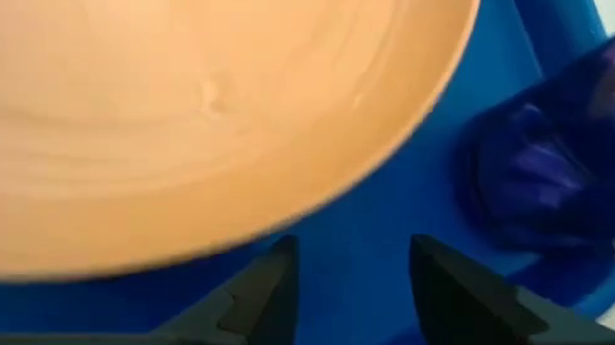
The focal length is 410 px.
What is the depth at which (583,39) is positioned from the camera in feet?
0.544

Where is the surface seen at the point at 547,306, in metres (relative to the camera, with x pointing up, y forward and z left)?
(-0.022, 0.065, -0.039)

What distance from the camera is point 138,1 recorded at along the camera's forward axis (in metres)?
0.125

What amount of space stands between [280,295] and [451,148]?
111mm

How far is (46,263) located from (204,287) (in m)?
0.060

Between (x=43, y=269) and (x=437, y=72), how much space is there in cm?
11.2

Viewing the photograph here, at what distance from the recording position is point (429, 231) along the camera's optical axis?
15.3 centimetres

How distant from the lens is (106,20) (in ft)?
0.398

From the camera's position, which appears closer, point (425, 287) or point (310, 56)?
point (425, 287)

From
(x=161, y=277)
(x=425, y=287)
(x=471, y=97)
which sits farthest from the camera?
(x=471, y=97)

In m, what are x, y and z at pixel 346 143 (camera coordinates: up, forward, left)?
(0.008, 0.117, -0.011)

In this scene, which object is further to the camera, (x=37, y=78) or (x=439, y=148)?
(x=439, y=148)

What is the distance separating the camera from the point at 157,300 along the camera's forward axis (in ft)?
0.401

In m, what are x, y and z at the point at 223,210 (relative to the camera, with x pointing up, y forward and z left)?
(-0.009, 0.098, 0.020)

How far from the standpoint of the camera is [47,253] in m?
0.075

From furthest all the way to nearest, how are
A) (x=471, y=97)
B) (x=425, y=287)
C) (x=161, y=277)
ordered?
(x=471, y=97) > (x=161, y=277) > (x=425, y=287)

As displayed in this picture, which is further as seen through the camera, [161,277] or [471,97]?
[471,97]

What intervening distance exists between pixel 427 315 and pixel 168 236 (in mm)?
59

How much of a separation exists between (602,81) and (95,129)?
0.139m

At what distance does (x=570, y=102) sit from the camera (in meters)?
0.120

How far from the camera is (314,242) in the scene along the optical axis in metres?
0.137

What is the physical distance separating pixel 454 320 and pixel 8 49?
5.05 inches

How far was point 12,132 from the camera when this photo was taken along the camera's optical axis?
104mm
